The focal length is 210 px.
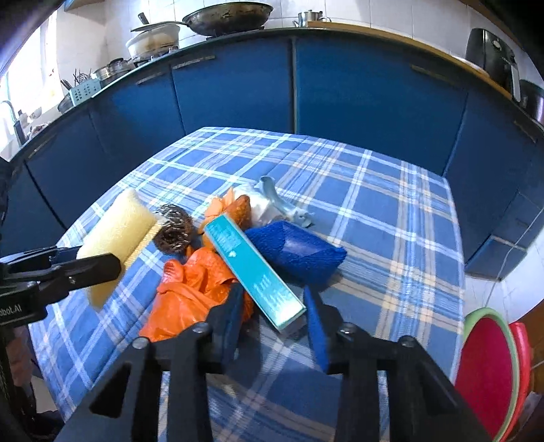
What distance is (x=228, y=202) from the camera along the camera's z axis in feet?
0.657

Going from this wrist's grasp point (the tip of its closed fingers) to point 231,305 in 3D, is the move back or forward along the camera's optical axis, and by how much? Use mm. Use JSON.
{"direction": "back", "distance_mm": 33}

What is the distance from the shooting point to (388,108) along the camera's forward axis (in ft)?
1.263

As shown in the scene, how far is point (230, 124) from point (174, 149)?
0.246m

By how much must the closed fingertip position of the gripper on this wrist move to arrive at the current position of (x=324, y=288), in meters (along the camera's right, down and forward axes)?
(0.041, 0.006, 0.034)

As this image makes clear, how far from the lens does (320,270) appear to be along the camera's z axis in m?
0.142

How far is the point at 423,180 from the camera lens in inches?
10.04

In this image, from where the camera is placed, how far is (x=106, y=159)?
726 mm

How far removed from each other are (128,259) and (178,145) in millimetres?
360

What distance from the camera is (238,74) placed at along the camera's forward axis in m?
0.428

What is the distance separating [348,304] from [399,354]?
3.69 inches

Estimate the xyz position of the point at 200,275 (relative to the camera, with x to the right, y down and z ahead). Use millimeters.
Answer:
(-52, 28, 140)

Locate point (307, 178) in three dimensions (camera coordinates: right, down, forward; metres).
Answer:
(0.045, -0.075, 0.264)

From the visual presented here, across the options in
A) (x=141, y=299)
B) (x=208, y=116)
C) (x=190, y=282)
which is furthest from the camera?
(x=208, y=116)

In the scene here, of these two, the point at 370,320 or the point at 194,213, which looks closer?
the point at 370,320

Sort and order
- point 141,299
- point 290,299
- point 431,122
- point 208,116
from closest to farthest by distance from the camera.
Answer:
1. point 290,299
2. point 141,299
3. point 431,122
4. point 208,116

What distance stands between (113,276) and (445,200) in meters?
0.383

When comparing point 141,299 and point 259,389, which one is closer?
point 259,389

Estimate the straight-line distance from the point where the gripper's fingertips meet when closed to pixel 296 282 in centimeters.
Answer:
4.0

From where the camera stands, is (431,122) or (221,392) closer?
(221,392)

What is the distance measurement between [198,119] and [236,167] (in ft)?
1.378

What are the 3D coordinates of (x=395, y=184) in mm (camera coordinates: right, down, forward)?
(171, -72, 249)

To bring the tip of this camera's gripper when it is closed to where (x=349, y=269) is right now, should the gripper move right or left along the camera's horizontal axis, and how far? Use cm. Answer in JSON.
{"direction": "right", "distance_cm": 6.6}

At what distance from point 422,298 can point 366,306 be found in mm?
58

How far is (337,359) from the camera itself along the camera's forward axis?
0.064 meters

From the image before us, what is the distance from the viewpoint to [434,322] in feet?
0.416

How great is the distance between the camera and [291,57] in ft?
1.202
